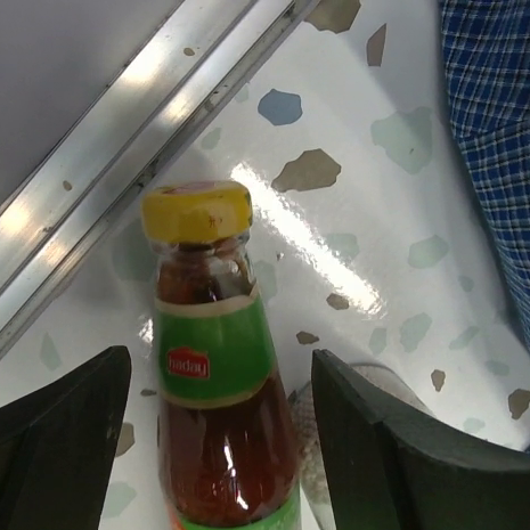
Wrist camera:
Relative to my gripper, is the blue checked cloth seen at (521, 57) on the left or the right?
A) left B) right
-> B
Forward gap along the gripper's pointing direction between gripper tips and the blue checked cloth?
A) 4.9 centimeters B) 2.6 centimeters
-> A
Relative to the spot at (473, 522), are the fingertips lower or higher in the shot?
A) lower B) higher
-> B
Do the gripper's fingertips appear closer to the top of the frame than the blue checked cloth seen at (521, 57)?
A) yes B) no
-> B
